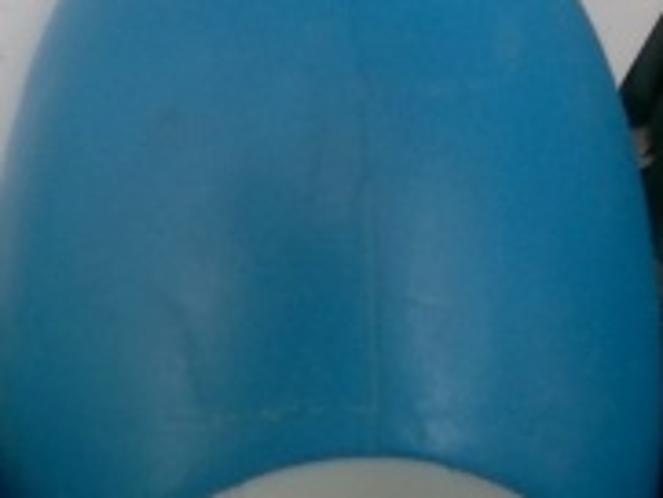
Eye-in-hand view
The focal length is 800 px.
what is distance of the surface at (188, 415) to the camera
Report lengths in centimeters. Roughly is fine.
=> 6
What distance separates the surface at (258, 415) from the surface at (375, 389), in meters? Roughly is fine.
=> 0.01
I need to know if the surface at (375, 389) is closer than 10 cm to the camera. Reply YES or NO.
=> YES.
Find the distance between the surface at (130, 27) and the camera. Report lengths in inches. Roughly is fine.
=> 3
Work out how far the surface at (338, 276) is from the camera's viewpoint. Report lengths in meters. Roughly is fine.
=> 0.07
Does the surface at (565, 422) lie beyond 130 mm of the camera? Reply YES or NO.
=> NO.
